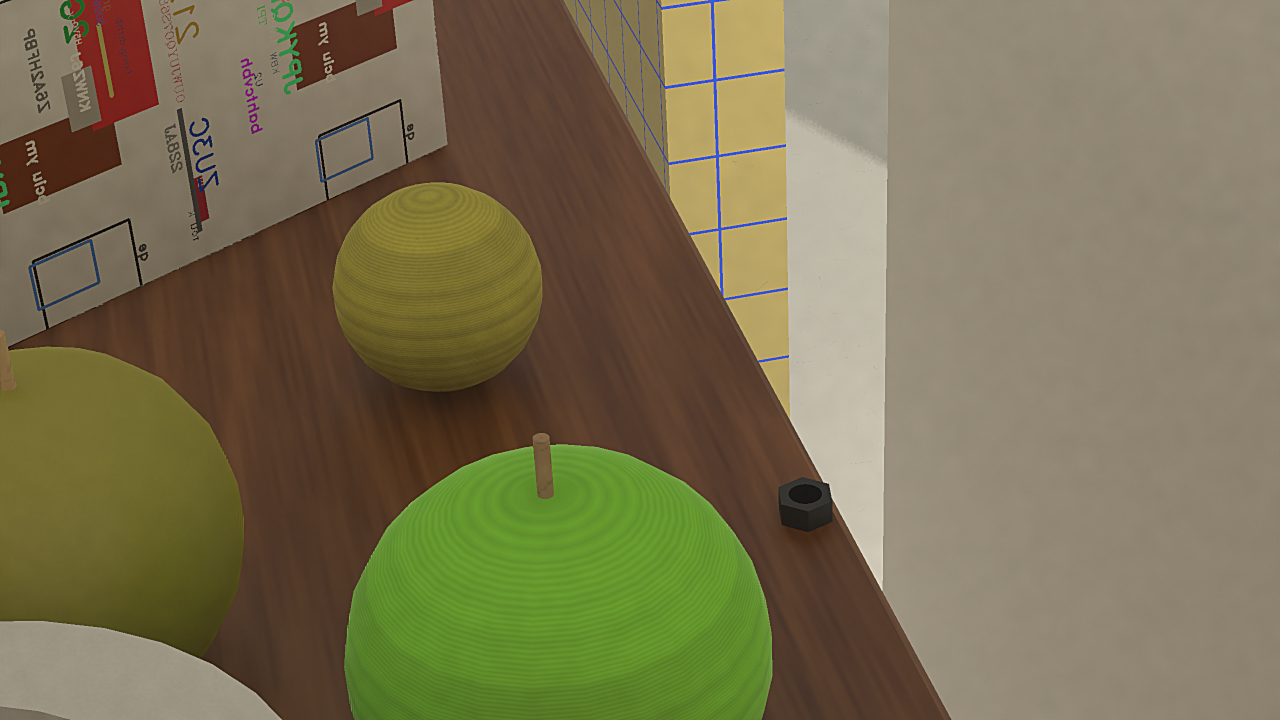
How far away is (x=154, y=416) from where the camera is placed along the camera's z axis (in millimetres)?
379

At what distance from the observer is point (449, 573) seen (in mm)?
337

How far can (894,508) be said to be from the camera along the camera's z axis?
1.36 meters

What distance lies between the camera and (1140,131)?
0.92 metres

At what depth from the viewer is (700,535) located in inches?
13.63

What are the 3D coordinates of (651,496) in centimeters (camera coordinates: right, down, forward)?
(0.2, 2.0, 34.8)

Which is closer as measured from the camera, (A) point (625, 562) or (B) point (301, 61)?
(A) point (625, 562)

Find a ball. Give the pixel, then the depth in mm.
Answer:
(437, 287), 454 mm

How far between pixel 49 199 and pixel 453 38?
16.2cm

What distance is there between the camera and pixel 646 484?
0.35m

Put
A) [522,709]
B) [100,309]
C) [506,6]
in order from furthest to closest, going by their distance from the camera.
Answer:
[506,6] → [100,309] → [522,709]

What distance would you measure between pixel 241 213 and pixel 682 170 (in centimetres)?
109.2

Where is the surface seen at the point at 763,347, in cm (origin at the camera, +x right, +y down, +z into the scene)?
(9.1, -0.9, 171.0)

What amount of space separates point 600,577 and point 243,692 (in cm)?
5.3

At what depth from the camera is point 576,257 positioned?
52.6 cm

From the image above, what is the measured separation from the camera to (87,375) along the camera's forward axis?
0.38 meters

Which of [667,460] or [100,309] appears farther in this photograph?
[100,309]

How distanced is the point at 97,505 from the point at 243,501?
0.289 ft
